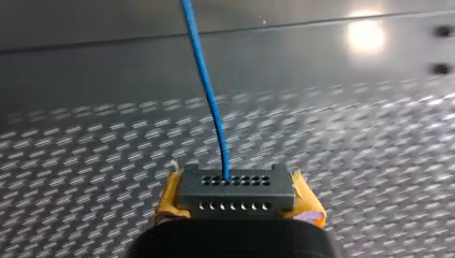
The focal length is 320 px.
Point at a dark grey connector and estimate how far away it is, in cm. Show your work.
Location: (236, 186)
Edges: (177, 191), (293, 191)
Apparent size = 293 - 177 = 116 px
Physical size ≈ 4.1 cm
Distance from the camera = focal length · physical size / apparent size = 320 · 4.1 / 116 = 11.3 cm
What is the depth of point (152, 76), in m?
0.269
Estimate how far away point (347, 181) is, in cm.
29.9
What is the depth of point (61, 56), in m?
0.264
